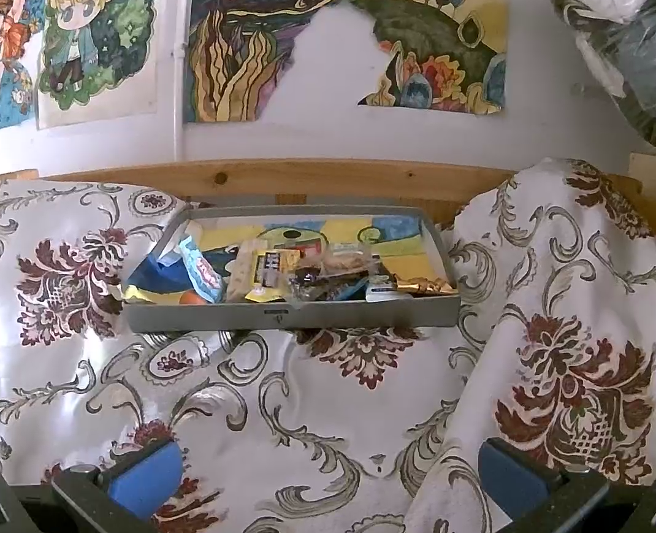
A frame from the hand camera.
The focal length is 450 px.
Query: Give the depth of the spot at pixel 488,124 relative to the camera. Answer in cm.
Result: around 70.7 centimeters
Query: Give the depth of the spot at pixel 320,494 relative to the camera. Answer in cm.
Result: around 30.0 centimeters
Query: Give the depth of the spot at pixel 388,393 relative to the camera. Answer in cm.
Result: around 39.8 centimeters
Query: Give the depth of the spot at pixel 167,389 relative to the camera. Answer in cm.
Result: around 38.2 centimeters
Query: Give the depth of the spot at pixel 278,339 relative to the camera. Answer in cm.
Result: around 44.4 centimeters
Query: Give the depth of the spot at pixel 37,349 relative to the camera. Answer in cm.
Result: around 40.9 centimeters
